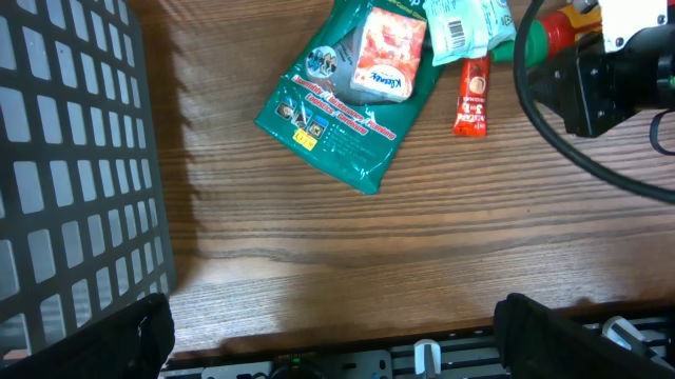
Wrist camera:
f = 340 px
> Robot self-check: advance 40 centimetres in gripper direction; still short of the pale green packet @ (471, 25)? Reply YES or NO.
NO
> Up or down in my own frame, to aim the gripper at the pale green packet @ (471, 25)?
up
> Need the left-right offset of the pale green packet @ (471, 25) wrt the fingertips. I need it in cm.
right by 12.2 centimetres
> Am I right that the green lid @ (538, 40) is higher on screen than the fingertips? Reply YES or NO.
YES
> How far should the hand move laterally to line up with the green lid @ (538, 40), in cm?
right by 18.0 centimetres
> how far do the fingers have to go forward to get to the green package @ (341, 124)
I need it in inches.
10.1 inches
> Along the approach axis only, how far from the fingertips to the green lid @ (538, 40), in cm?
26.3 centimetres
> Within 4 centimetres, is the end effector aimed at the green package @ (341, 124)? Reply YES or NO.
YES
